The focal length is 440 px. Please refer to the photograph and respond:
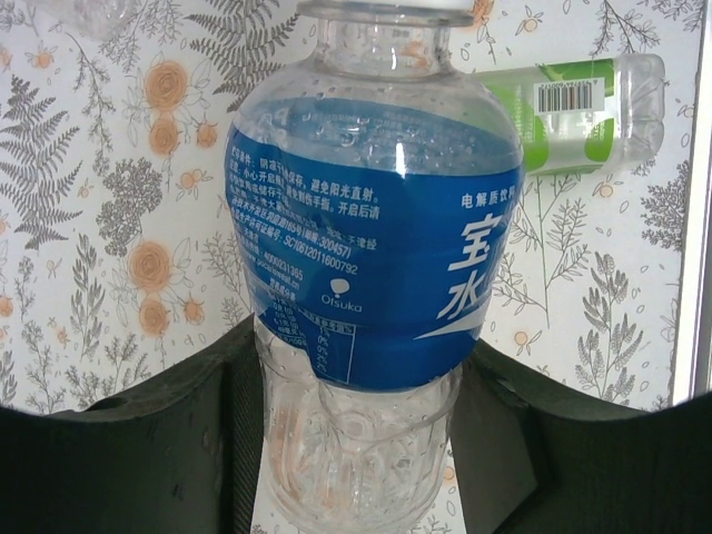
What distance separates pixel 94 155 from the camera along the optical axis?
0.370 metres

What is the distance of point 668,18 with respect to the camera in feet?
0.859

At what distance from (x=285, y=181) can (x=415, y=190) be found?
0.022 metres

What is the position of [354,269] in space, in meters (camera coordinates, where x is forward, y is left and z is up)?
(0.072, 0.000, 0.000)

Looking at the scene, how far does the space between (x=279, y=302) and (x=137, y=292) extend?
32.1 cm

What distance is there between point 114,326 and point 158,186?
126 millimetres

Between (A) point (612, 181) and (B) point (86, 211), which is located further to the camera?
(B) point (86, 211)

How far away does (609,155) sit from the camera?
22.8 cm

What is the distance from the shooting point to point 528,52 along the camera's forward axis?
0.924 ft

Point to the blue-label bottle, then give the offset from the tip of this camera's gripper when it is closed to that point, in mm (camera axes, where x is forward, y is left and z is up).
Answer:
[373, 245], offset (-80, -2, 22)

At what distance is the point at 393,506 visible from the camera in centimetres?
12.2

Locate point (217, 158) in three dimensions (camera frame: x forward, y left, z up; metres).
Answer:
(0.340, 0.105, 0.086)

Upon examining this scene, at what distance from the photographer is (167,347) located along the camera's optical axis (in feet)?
1.165

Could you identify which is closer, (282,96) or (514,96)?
(282,96)

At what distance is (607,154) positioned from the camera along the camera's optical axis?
8.95 inches

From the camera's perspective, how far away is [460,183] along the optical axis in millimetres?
70

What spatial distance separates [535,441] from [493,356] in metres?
0.040
